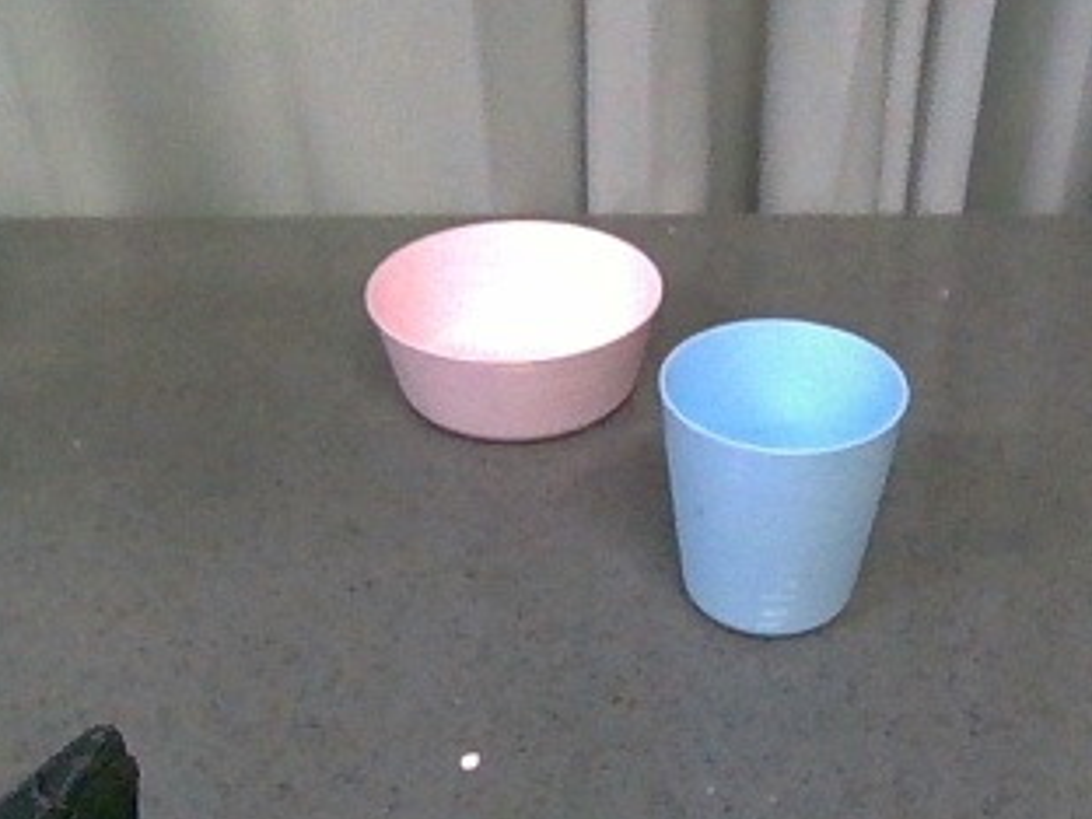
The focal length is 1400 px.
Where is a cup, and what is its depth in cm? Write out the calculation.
Position in the image: (782, 411)
Edge pixels: (717, 620), (802, 324)
Size in the image = sqrt((802 - 717)^2 + (620 - 324)^2) = 308 px
True size ≈ 10.4 cm
Depth = focal length * true size / size in the image = 1400 * 10.4 / 308 = 47.3 cm
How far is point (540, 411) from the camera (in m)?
0.552
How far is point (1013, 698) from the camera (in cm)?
43.5
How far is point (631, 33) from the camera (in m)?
0.672
